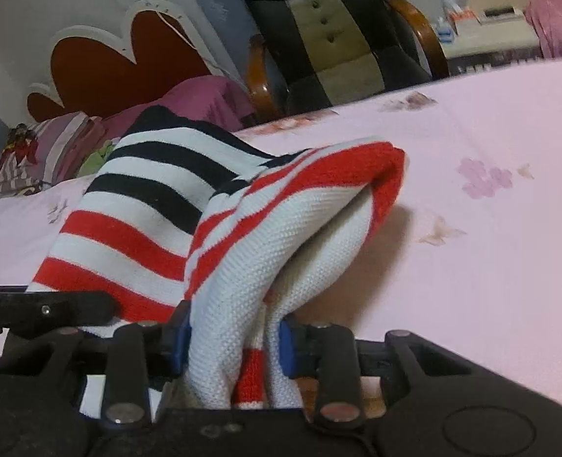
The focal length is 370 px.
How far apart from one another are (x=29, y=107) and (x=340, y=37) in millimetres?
2002

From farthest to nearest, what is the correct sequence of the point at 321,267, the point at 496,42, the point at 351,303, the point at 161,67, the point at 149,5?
the point at 161,67 > the point at 149,5 > the point at 496,42 > the point at 351,303 > the point at 321,267

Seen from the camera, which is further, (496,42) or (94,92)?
(94,92)

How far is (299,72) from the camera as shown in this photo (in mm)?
1191

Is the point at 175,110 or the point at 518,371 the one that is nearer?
the point at 518,371

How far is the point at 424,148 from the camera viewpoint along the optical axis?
291 mm

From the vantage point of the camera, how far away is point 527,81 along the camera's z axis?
0.923 feet

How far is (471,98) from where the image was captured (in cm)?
30.2

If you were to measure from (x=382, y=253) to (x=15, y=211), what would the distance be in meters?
0.80

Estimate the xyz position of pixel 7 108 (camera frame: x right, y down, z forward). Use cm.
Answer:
(-172.9, -78.1, 176.8)

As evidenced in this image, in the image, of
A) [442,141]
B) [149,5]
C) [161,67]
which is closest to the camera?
[442,141]

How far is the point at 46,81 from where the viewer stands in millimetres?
1742

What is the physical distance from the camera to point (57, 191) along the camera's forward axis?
24.25 inches

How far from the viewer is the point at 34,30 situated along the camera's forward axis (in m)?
1.49

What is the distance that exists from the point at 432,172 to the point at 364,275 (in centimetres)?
10.6

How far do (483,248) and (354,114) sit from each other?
0.669ft

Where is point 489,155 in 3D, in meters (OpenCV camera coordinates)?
(0.170, -0.057, 0.257)

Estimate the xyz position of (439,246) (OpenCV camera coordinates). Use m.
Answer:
(0.107, 0.013, 0.231)

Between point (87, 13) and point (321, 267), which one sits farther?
point (87, 13)

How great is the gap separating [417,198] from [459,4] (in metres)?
1.36

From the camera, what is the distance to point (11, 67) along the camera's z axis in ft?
5.56

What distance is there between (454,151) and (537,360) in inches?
7.08

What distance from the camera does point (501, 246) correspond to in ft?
0.69
